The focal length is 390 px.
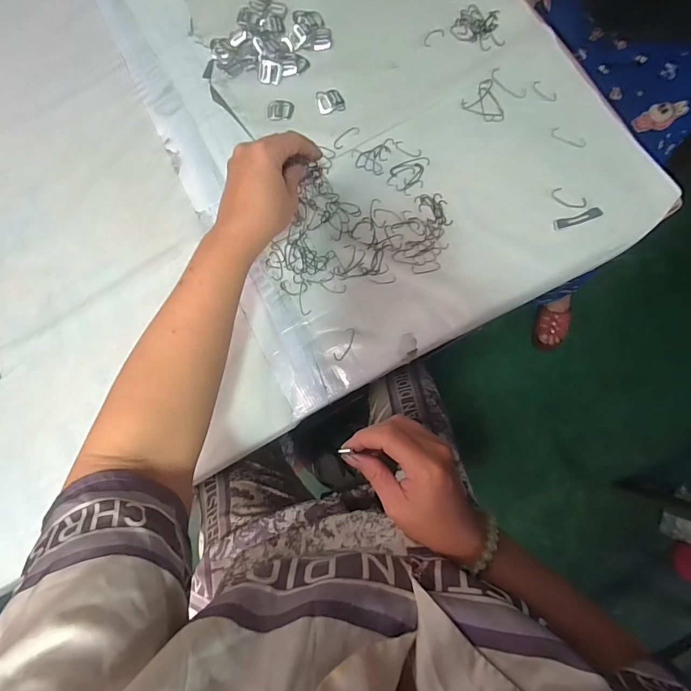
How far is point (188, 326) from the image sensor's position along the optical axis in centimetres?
30.5

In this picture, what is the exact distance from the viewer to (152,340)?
0.302 m

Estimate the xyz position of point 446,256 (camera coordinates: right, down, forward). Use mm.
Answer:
(118, -104, 456)

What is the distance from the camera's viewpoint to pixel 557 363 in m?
1.212

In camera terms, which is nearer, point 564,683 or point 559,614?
point 564,683

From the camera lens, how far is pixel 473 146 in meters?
0.477

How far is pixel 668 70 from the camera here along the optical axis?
559 millimetres

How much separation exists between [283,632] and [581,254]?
0.468 metres

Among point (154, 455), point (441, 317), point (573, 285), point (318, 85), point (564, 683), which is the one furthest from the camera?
point (573, 285)

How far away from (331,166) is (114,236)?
281 mm

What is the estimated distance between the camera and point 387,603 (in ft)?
0.823

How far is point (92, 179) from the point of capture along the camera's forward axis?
49.3 centimetres

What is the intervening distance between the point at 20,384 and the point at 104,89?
1.299 feet

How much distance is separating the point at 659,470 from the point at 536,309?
0.561m

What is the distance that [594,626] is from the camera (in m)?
0.309

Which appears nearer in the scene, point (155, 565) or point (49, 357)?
point (155, 565)

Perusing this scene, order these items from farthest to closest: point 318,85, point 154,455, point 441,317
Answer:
point 318,85
point 441,317
point 154,455

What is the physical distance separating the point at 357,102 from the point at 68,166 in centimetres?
37.8

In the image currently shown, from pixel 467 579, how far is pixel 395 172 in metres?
0.428

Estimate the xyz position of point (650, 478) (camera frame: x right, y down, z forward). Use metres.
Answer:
(0.797, 0.347, 1.022)

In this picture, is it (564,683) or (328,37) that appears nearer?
(564,683)

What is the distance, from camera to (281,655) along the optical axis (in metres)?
0.203

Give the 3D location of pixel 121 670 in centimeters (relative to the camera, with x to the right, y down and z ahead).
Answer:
(-10.2, 14.7, 17.7)
